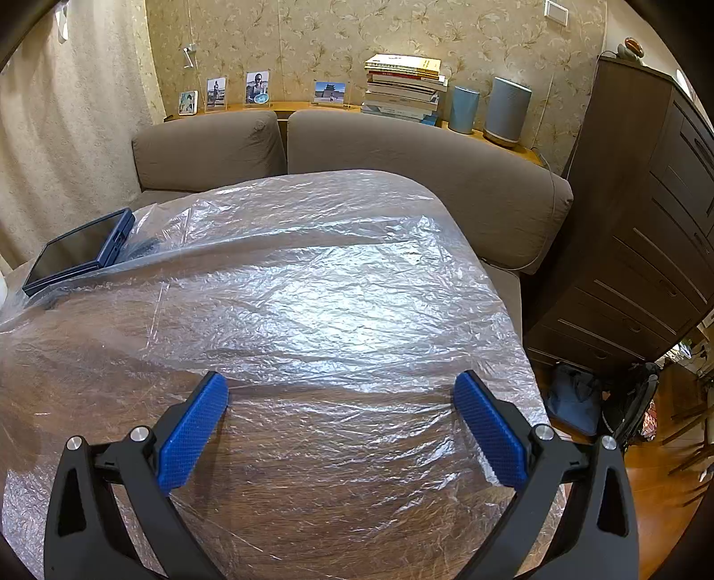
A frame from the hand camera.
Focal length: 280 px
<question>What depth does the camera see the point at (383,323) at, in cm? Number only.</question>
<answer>12.5</answer>
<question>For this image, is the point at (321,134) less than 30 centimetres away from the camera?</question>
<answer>no</answer>
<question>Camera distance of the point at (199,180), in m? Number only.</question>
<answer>0.990</answer>
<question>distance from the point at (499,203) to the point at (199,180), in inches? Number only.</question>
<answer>45.4</answer>
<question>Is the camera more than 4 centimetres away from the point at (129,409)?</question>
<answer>yes</answer>
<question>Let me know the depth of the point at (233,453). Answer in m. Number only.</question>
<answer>0.091</answer>
